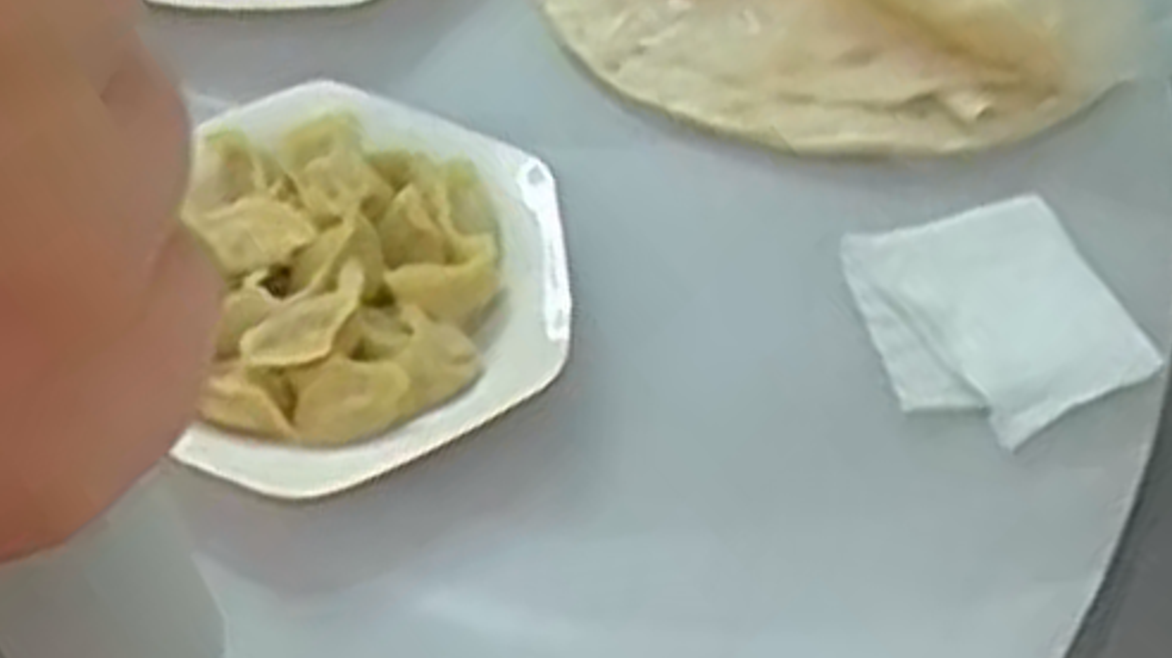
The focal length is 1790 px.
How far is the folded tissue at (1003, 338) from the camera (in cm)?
71.1
